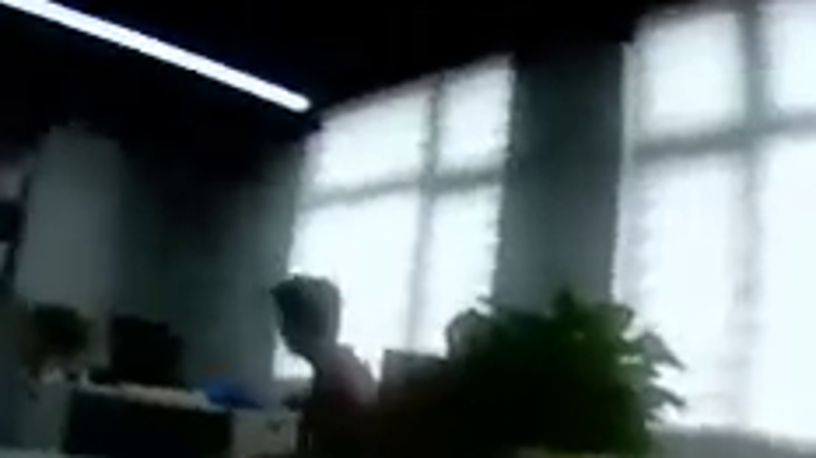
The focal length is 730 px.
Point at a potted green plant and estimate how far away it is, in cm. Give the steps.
Position in the image: (562, 382)
Edge pixels: (478, 443), (675, 360)
Span in the image = √((675 − 478)² + (443 − 360)²) = 214 px
Actual span ≈ 33.5 cm
Depth = focal length × actual span / span in the image = 730 × 33.5 / 214 = 114.3 cm
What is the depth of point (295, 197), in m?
5.15
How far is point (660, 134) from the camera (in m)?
2.98
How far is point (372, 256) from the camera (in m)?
4.36
